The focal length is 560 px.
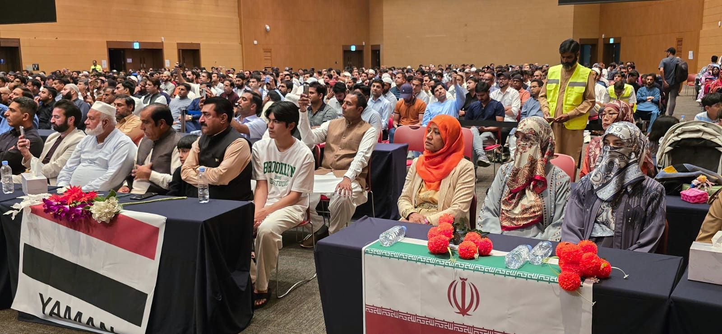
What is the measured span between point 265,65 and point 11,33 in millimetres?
11101

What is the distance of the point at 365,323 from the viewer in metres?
2.51

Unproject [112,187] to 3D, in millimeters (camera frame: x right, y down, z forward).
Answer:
(-1951, 159, 4379)

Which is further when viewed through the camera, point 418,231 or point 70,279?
point 70,279

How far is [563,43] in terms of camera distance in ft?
15.3

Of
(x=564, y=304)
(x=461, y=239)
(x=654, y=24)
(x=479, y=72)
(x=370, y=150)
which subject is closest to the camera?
(x=564, y=304)

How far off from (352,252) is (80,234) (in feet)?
5.82

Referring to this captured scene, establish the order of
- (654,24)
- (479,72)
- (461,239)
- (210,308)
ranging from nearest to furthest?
(461,239), (210,308), (479,72), (654,24)

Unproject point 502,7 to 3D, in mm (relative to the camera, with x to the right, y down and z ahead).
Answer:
(6860, -7727, 27125)

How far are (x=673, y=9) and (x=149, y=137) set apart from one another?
23.7 meters

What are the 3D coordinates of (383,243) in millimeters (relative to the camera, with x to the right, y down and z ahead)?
(99, 339, 2477)

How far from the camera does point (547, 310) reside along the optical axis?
2086 millimetres

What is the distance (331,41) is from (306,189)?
85.6ft

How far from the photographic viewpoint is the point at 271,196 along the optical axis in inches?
161

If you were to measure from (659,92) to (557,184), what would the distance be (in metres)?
8.16

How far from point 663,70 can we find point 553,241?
41.2 feet

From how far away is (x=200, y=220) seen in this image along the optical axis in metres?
2.92

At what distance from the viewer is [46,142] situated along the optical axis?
16.8 ft

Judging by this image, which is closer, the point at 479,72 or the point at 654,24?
the point at 479,72

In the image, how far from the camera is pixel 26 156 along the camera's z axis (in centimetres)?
486

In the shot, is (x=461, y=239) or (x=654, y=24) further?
(x=654, y=24)

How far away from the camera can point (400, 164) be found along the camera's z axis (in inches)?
215

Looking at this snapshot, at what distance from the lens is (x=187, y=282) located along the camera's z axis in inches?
119
